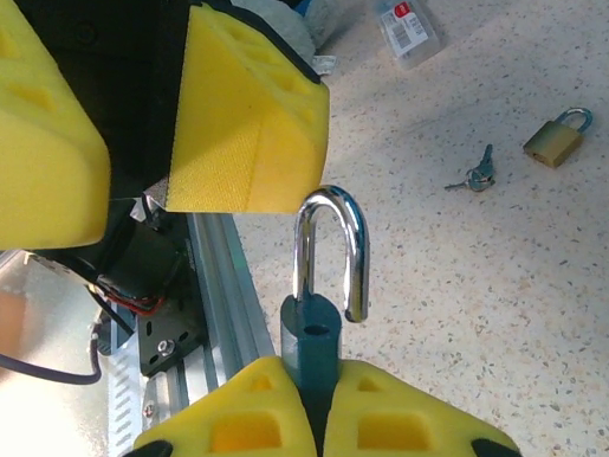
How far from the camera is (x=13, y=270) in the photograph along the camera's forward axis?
71.2 centimetres

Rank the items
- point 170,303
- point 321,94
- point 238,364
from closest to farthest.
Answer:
point 321,94
point 238,364
point 170,303

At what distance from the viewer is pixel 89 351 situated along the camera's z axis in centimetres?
45.4

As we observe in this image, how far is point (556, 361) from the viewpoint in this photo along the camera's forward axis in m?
0.230

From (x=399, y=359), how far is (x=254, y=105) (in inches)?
8.48

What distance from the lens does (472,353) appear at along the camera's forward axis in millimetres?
256

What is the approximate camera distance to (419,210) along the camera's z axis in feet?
1.072

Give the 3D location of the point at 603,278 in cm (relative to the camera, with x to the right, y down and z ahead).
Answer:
(15.5, 2.6, 23.6)

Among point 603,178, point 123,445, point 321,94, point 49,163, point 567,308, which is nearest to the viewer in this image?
point 49,163

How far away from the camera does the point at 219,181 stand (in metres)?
0.118

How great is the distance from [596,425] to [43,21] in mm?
260

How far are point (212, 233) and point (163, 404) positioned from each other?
0.160m

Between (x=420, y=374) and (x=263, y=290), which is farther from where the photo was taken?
(x=263, y=290)

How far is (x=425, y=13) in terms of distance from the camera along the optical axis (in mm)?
440

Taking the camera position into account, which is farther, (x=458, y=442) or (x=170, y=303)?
(x=170, y=303)

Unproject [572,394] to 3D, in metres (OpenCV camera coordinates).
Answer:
(0.129, 0.080, 0.219)

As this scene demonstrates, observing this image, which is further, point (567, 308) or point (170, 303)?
point (170, 303)

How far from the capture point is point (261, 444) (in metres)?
0.074

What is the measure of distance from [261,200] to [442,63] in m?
0.337

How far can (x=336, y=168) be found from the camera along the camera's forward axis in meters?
0.400

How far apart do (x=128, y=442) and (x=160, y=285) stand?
12.8cm

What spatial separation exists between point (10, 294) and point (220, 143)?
2.279 ft

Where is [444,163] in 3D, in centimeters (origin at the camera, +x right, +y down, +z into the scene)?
(10.2, -4.7, 33.5)
